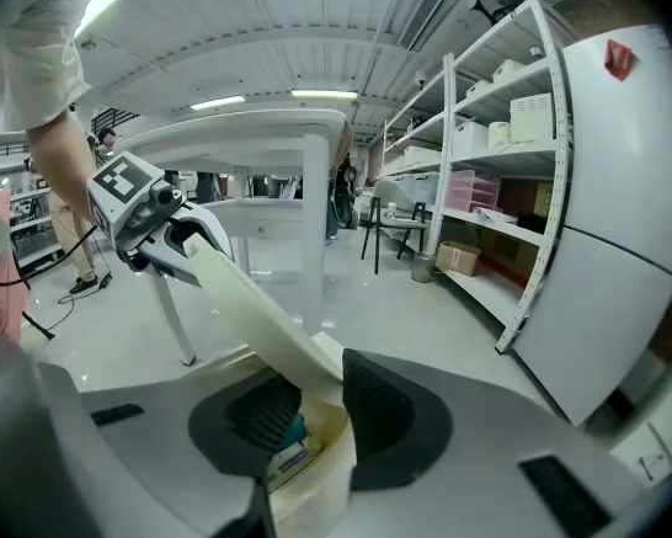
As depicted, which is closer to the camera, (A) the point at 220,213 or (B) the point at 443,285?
(A) the point at 220,213

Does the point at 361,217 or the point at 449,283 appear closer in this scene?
the point at 449,283

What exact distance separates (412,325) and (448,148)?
4.494ft

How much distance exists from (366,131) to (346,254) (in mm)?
4707

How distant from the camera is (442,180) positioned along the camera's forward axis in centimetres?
133.8

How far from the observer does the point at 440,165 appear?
1.427 meters

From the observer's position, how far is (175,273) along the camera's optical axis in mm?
167

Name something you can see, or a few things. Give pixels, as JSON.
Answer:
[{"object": "lid", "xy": [257, 312]}]

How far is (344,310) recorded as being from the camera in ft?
3.543

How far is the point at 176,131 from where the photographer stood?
0.250 m

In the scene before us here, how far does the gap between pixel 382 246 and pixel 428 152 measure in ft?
4.131

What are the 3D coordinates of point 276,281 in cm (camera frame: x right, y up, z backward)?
(-43.1, -9.1, -130.3)

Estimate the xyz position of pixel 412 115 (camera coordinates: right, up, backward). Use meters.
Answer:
(1.086, 2.077, -2.006)

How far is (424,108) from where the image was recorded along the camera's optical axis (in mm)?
1779

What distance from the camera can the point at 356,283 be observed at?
140.5 cm

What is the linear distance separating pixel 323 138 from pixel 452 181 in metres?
1.384

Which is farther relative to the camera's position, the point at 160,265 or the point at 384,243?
the point at 384,243

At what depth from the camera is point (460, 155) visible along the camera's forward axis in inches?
42.92
